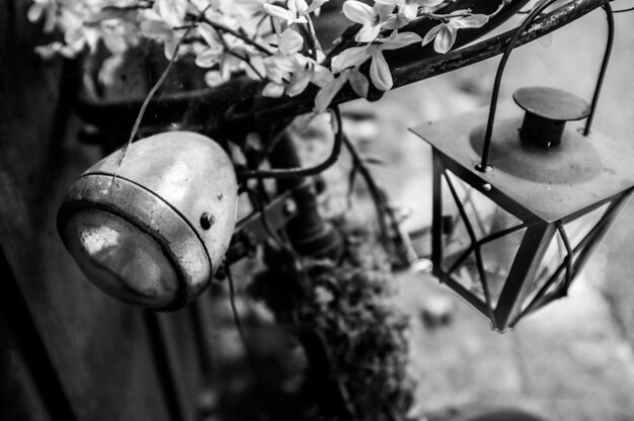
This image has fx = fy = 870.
Is the point at (288, 255) farther from the camera than the lantern finial knob @ (548, 113), or is it the other way around?
=> the point at (288, 255)
What's the camera's distance to the point at (24, 117) (inches)? A rough figure will do.
=> 20 inches
What distance separates the thin wire @ (156, 89) from the camera (inches)? A rough figure will do.
=> 19 inches
Report the depth value at the lantern glass pane @ (483, 233). Answer in inches. A rough figure will do.
=> 19 inches
What is the distance between the point at (288, 255) and the lantern finial knob @ (548, 113), measured point to point (inches)? A rough figure will do.
=> 8 inches
In this photo, does the point at (43, 280) lie less than 37 inches from the point the shot was taken from?
=> yes
How much distance separates the camera from the point at (491, 264) (inches)? A rough figure will do.
=> 18 inches
How much is the distance from the thin wire @ (156, 89) to the lantern glass pane @ (483, 233) (inches)? A rough figure will do.
=> 8 inches
